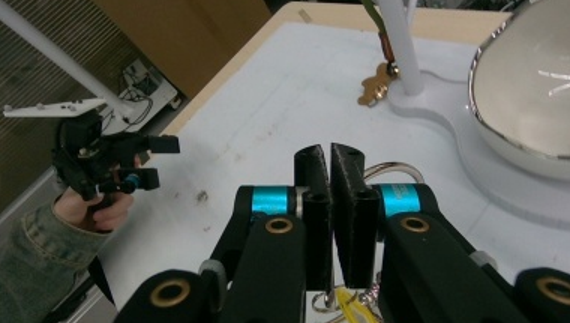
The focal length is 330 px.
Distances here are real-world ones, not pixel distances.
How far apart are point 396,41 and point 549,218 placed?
0.192m

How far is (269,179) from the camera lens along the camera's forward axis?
1.327 ft

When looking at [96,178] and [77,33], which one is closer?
[96,178]

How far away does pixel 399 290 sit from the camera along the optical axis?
6.8cm

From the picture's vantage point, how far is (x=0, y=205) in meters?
2.267

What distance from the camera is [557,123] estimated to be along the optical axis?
25.7 centimetres

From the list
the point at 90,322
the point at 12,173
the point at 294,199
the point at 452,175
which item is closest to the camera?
the point at 294,199

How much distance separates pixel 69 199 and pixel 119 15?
1.498 m

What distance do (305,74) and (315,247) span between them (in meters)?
0.437

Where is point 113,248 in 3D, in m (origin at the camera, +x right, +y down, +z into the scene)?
(-0.252, 0.128, 0.483)

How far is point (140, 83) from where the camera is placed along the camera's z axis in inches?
83.22

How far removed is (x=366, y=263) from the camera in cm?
8.4

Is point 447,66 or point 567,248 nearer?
point 567,248

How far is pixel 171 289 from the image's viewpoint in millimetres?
56

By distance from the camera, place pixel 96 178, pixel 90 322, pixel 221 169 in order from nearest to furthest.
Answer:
pixel 96 178 < pixel 221 169 < pixel 90 322

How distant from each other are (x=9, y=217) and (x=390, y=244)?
9.796ft

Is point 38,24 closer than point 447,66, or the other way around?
point 447,66

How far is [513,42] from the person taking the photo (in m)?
0.246

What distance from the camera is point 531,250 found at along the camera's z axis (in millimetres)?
233

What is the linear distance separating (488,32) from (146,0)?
64.98 inches

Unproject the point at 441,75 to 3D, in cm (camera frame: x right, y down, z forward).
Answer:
(17.8, -9.7, 36.4)

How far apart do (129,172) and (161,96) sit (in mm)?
1846

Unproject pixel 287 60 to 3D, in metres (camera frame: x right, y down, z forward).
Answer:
(0.004, -0.165, 0.536)
